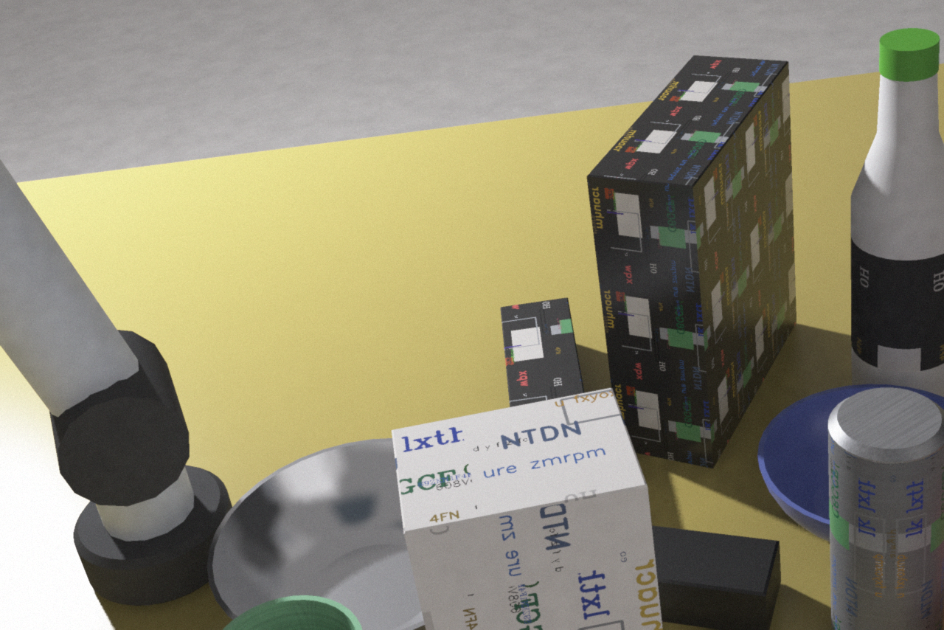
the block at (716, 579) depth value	71 cm
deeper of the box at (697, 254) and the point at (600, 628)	the box at (697, 254)
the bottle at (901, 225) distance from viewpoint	76 cm
